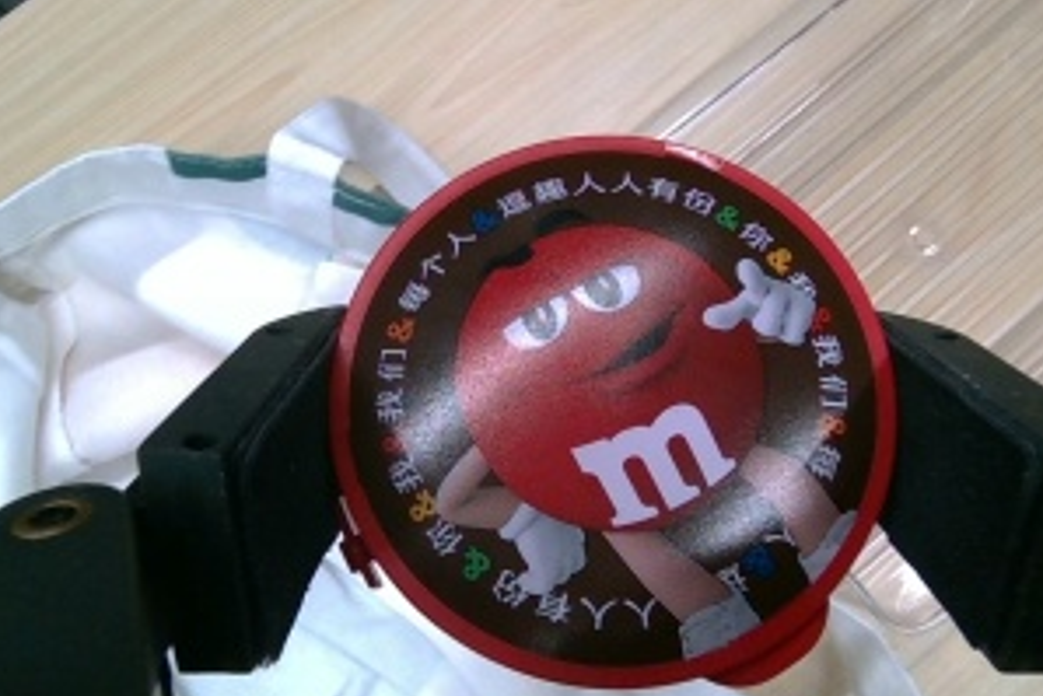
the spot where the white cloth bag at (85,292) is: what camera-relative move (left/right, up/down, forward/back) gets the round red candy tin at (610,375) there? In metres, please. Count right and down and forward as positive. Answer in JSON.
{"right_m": -0.192, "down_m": -0.029, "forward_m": 0.211}
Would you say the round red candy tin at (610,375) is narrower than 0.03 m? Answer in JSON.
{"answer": false}
